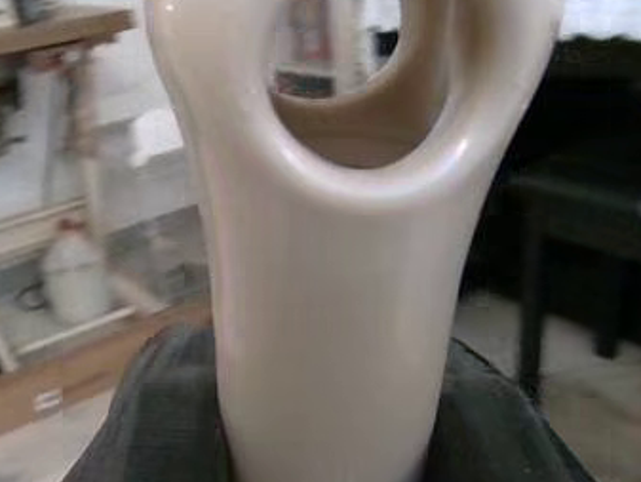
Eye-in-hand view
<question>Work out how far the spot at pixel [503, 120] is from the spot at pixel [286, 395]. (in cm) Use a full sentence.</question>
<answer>Measured in 3D, the distance from the spot at pixel [503, 120] to the spot at pixel [286, 395] is 2.9 centimeters.</answer>
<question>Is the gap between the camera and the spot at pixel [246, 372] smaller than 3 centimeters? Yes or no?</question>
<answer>No.</answer>
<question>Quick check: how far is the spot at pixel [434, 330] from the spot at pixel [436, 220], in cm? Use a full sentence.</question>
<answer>As the crow flies, the spot at pixel [434, 330] to the spot at pixel [436, 220] is 1.0 centimeters.</answer>
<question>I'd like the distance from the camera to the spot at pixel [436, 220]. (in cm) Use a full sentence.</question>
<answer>The spot at pixel [436, 220] lies at roughly 6.2 centimeters from the camera.</answer>
